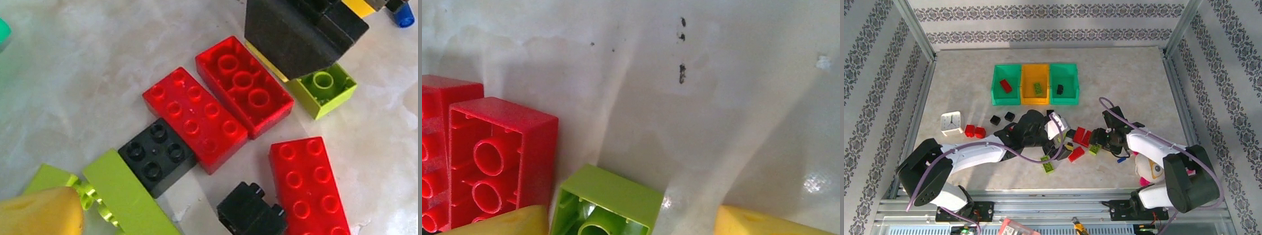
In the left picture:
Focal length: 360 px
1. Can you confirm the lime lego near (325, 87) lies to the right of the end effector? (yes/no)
yes
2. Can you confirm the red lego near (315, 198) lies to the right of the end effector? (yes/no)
yes
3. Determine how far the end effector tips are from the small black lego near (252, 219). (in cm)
~8.7 cm
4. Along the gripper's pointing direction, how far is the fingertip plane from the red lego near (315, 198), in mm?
~74 mm
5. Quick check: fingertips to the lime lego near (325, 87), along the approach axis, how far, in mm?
~130 mm
